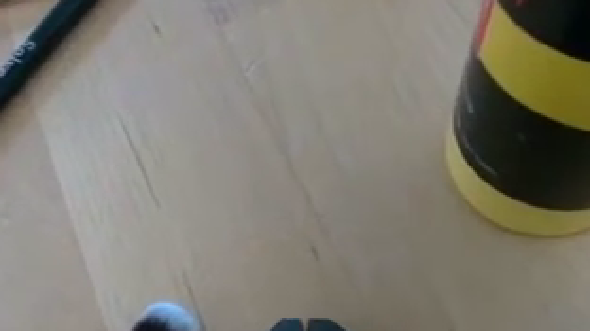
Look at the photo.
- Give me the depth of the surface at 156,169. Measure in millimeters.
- The surface at 156,169 sits about 145 mm away.
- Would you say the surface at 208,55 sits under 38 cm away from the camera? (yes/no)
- yes
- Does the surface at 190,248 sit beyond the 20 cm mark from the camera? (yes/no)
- no
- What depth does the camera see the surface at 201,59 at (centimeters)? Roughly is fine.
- About 16 cm.
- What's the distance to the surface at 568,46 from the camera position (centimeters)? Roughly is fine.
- Maybe 9 cm.
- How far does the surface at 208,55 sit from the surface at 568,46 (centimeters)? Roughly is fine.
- Best guess: 9 cm.
